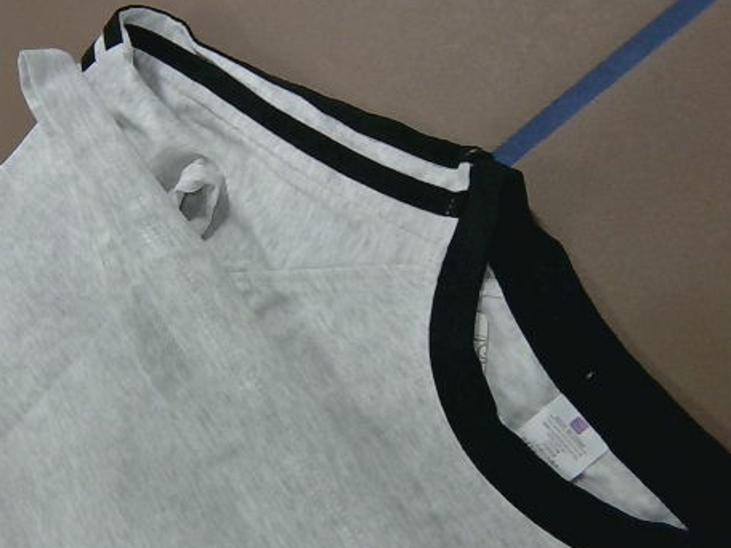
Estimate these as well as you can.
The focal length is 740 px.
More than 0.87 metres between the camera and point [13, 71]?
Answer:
no
